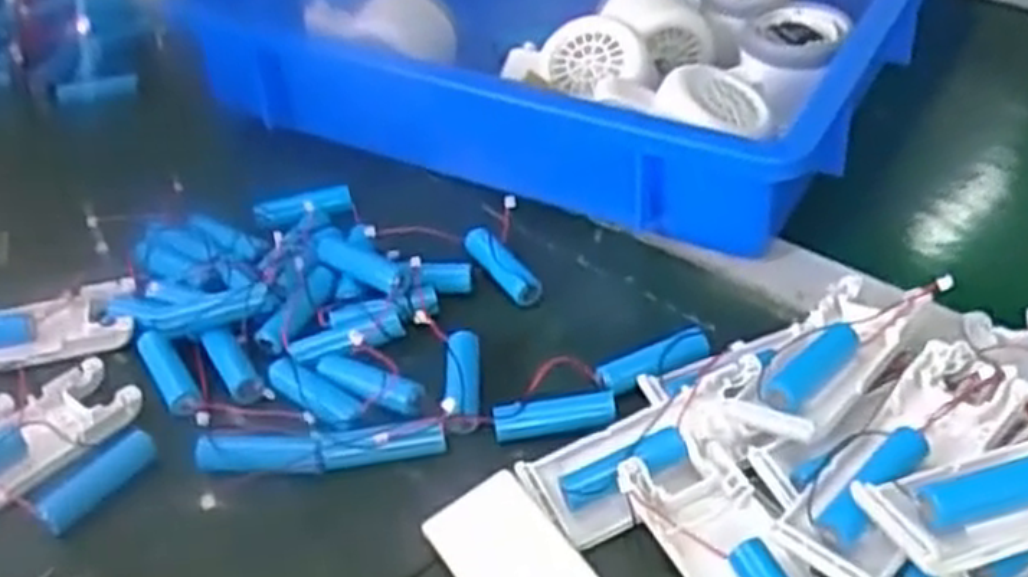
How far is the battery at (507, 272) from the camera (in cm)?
52.8
